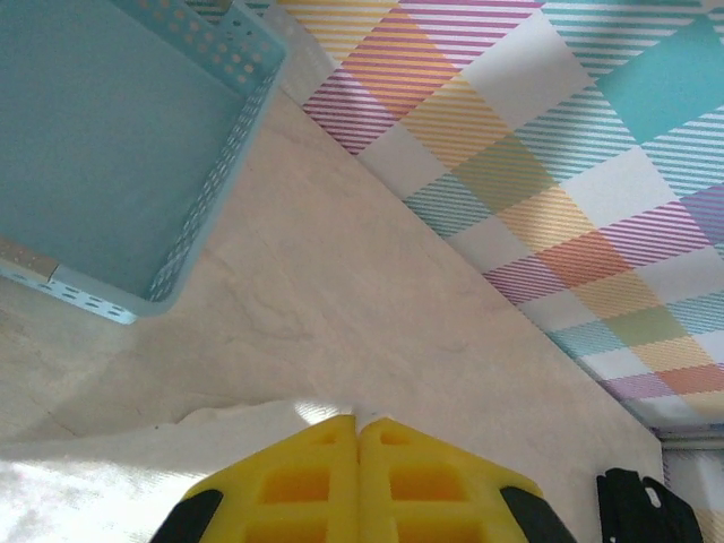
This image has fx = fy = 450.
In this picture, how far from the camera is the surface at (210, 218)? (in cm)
30.8 centimetres
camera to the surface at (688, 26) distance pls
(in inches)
13.9 inches
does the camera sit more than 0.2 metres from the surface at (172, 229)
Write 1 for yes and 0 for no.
1
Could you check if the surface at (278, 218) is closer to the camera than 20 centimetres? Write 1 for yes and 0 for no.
0
